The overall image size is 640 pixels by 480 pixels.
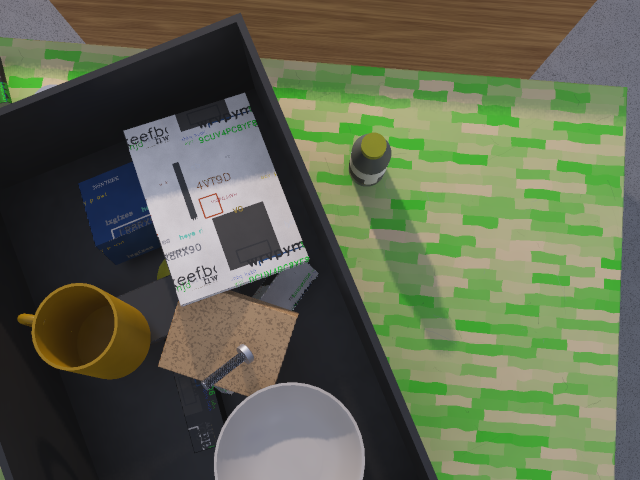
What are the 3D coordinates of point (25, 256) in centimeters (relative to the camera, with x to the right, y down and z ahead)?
(-39.7, 2.2, 94.7)

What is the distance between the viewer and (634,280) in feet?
5.566

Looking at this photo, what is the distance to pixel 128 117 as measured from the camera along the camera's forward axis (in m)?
0.892

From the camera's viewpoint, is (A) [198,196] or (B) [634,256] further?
(B) [634,256]

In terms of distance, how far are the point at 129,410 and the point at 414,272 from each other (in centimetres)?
41.9

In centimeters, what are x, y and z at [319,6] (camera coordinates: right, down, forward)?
(-0.1, -41.9, 126.0)

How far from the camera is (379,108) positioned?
3.194 ft

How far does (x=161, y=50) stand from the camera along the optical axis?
75.4cm

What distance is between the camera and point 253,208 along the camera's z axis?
0.806m

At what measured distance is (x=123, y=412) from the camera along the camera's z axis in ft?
3.027

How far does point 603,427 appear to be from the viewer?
924mm

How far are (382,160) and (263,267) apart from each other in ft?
0.661

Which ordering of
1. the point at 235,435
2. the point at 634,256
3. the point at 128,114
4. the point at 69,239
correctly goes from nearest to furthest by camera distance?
the point at 235,435
the point at 128,114
the point at 69,239
the point at 634,256

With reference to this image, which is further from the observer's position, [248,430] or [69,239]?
[69,239]

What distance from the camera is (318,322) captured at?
93.6 cm

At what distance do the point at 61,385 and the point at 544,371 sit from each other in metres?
0.636

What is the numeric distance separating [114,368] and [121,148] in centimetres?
34.7
